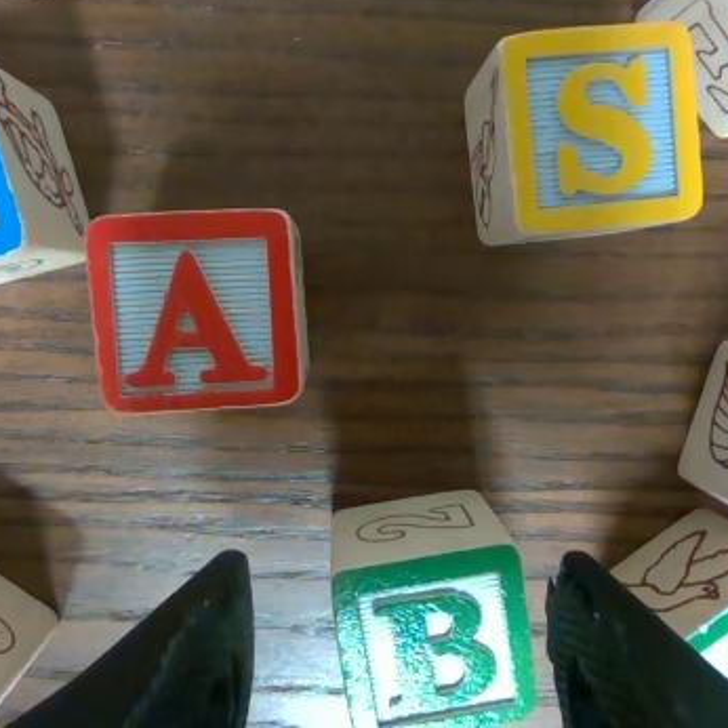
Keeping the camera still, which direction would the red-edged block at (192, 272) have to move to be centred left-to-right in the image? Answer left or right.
right

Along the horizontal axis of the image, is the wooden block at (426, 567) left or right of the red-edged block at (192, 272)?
right

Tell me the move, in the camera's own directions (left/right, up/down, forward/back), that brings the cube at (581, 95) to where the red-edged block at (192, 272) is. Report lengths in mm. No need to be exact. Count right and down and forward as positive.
-57, 27, -3

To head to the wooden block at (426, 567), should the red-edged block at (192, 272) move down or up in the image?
down

